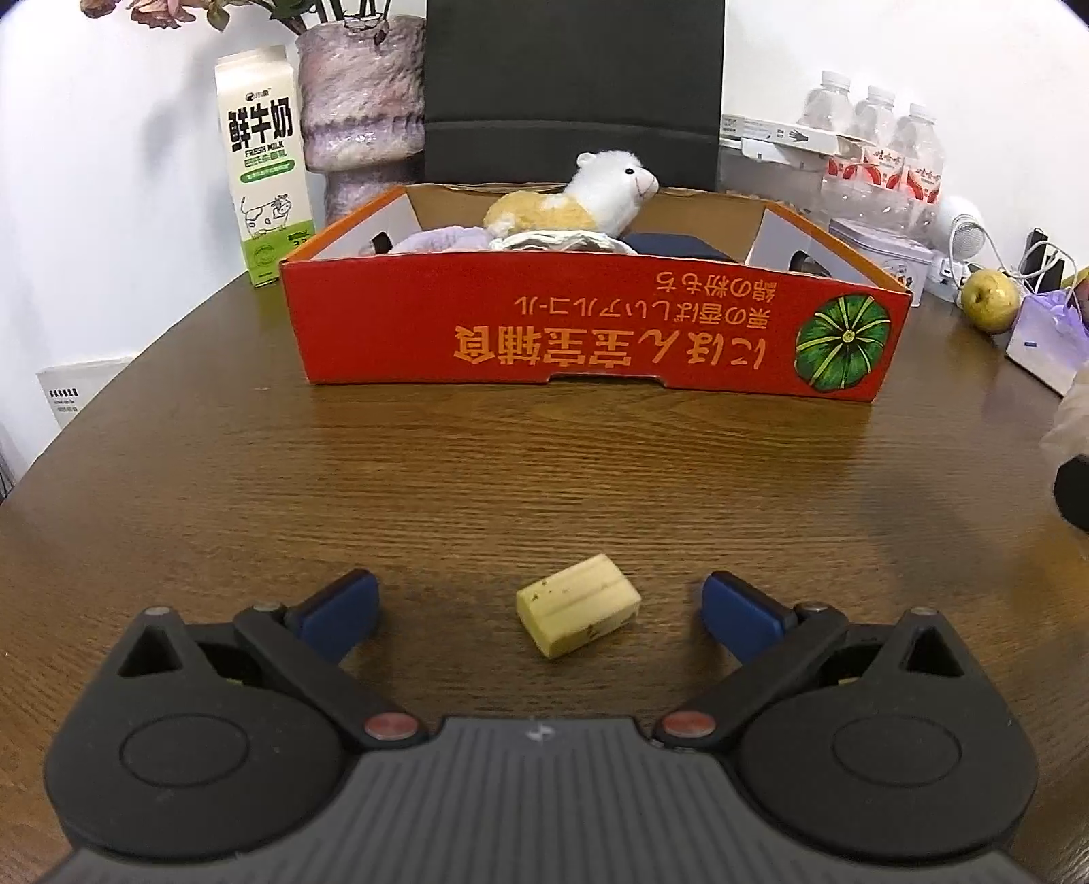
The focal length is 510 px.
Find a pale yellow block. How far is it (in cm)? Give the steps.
Location: (578, 612)
Edges: (562, 570), (596, 640)
Apparent size = √((596 - 562)² + (640 - 570)²) = 78 px
True size ≈ 2.3 cm
Distance from the camera = focal length × true size / apparent size = 510 × 2.3 / 78 = 15.0 cm
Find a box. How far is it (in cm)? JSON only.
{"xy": [591, 339], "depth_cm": 23.7}
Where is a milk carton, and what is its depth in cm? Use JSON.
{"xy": [265, 162], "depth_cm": 34.7}
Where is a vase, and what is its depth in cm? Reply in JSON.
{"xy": [361, 103], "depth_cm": 34.2}
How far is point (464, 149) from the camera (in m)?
0.382
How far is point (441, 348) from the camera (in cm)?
24.2
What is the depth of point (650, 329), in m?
0.232
